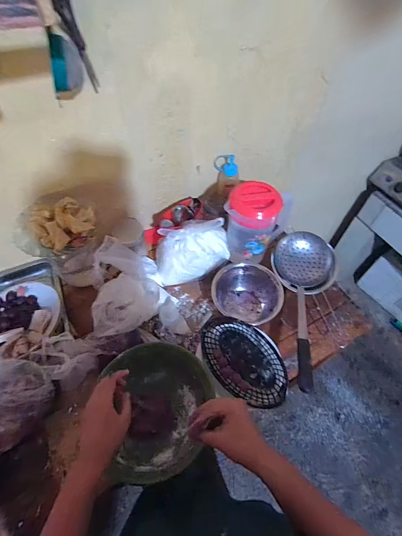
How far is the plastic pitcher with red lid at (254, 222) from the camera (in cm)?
75.1
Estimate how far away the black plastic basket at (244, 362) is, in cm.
61.2
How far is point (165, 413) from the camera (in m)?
0.522
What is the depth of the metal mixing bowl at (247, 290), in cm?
72.7
